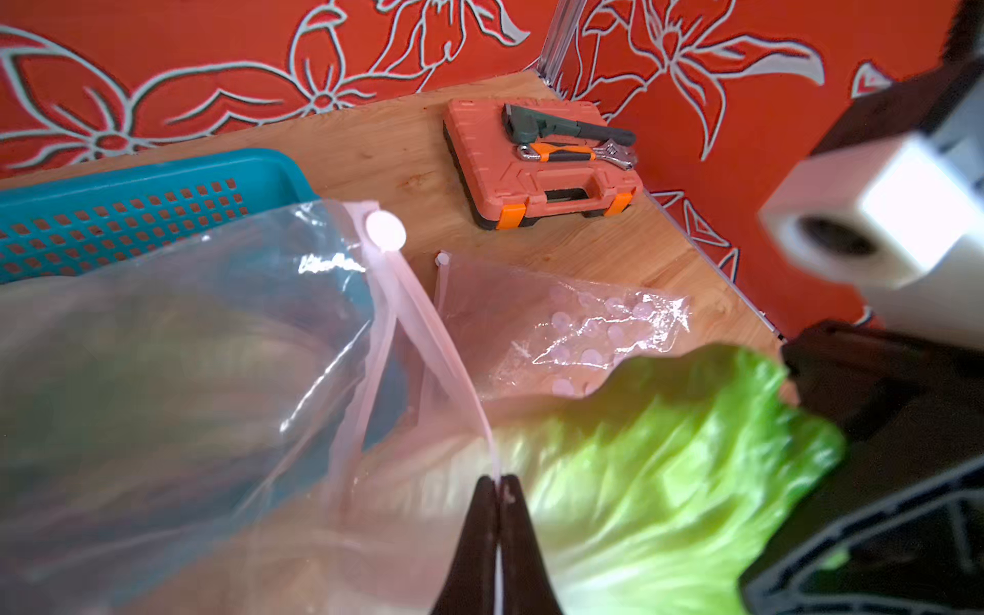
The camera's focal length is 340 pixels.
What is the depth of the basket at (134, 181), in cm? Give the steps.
Physical span ≈ 6.7 cm
Opposite edges: (146, 165), (160, 247)
Apparent span = √((160 − 146)² + (247 − 165)²) = 83 px
Depth = focal length × physical span ÷ apparent span = 340 × 6.7 ÷ 83 = 27.4 cm
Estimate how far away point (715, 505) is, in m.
0.106
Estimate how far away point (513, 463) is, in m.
0.107
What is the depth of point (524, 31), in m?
0.624
